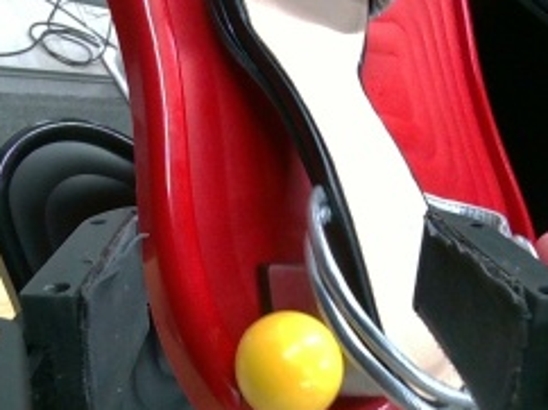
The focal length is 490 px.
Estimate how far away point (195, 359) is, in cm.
15.0
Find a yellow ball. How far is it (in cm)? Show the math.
Position in the image: (288, 363)
Endpoints: (236, 366), (343, 366)
Span in pixels = 343 - 236 = 107 px
Physical span ≈ 3.0 cm
Depth = focal length · physical span / span in pixels = 490 · 3.0 / 107 = 13.7 cm
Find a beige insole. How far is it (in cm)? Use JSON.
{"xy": [306, 12], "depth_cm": 19.7}
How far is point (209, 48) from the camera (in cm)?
18.1
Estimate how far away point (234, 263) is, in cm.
17.3
